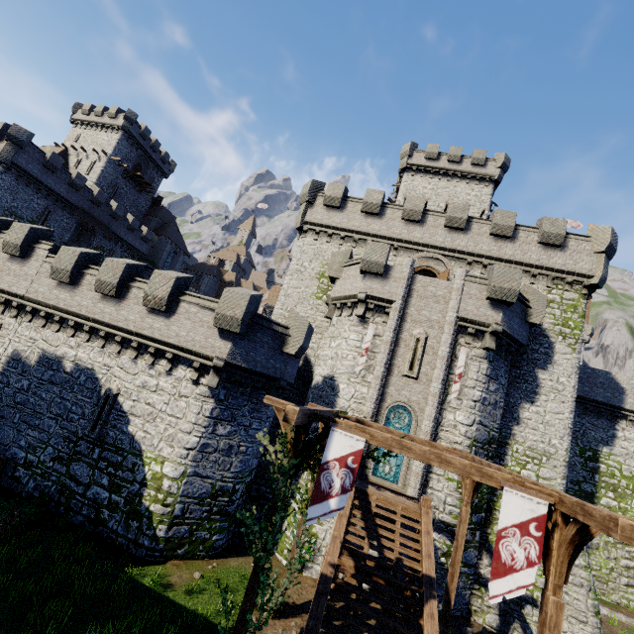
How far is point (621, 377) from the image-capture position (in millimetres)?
25094

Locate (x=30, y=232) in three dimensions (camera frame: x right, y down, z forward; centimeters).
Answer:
(-1602, -473, 1770)

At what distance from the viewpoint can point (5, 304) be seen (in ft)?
57.3

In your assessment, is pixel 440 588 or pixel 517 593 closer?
pixel 517 593

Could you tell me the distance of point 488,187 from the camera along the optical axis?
34875 mm

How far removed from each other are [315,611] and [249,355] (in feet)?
30.8

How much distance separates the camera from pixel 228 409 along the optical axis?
14.8 m

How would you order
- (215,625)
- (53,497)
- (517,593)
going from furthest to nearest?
(53,497) > (215,625) > (517,593)

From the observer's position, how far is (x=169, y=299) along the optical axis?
1515 centimetres

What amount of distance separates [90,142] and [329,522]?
59.2 meters

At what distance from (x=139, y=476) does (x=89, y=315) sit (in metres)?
8.23

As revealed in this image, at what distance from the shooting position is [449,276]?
21672 mm

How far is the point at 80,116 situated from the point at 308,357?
55907mm

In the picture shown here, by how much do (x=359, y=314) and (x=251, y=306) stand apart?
6.49m

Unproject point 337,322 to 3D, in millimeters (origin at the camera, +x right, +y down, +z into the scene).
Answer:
(1280, 343, 19984)

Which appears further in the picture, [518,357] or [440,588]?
[518,357]

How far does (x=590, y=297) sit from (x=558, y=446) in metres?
9.63

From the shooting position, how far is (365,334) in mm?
18078

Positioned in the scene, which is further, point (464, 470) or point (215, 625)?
point (215, 625)

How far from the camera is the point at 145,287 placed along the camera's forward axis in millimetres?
15828

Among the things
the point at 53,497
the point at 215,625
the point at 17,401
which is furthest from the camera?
the point at 17,401

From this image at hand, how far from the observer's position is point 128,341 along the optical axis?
1578 centimetres

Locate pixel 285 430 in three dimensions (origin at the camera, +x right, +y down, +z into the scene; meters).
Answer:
(-0.74, 2.70, 7.56)
